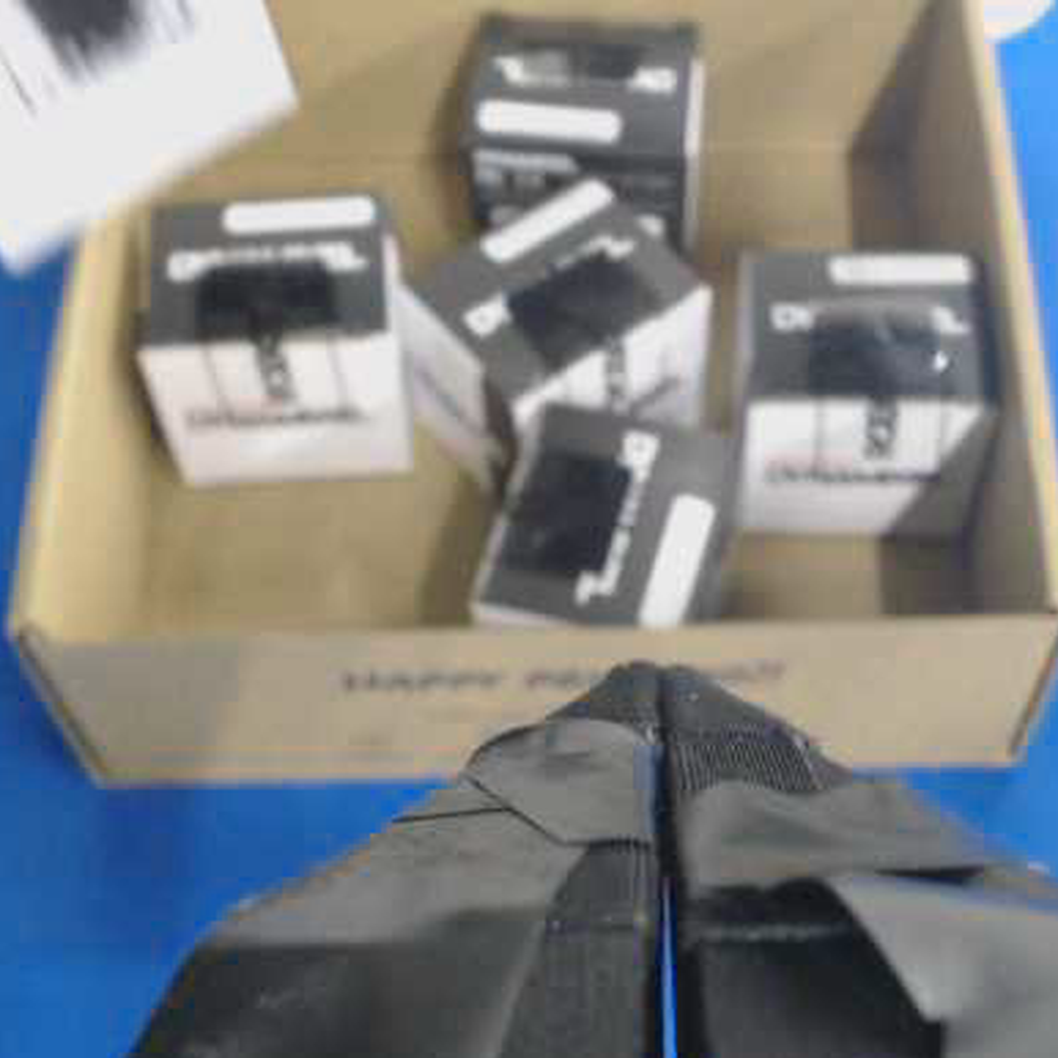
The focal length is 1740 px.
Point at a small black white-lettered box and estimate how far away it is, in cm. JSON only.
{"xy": [870, 409], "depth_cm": 38.6}
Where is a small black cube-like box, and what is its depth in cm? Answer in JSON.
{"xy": [571, 97], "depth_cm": 43.0}
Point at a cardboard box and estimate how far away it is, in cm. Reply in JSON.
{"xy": [346, 637], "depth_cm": 34.1}
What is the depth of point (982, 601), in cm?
40.4
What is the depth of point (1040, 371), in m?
0.379
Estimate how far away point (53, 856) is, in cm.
37.6
